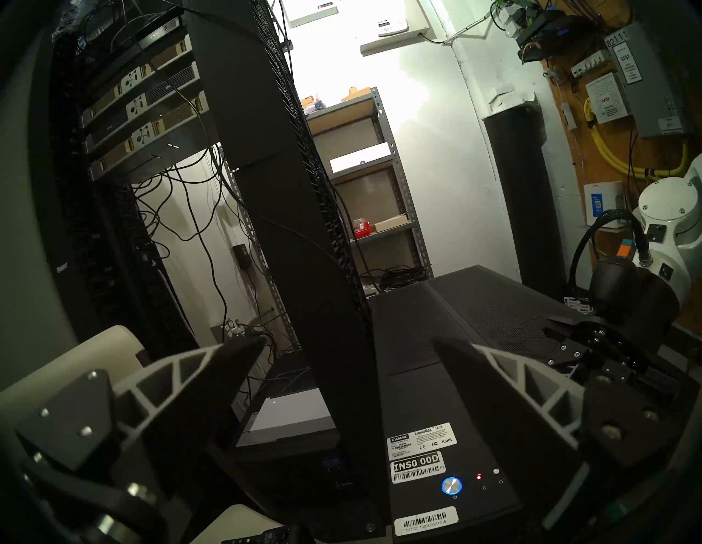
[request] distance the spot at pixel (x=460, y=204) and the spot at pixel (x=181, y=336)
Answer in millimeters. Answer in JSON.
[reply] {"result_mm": 1711}
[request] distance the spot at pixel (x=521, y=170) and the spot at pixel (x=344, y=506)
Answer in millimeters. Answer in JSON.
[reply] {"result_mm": 1813}
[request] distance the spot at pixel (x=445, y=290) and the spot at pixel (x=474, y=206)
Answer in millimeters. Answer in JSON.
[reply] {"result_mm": 1333}
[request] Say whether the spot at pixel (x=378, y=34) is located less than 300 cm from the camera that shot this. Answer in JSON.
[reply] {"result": true}
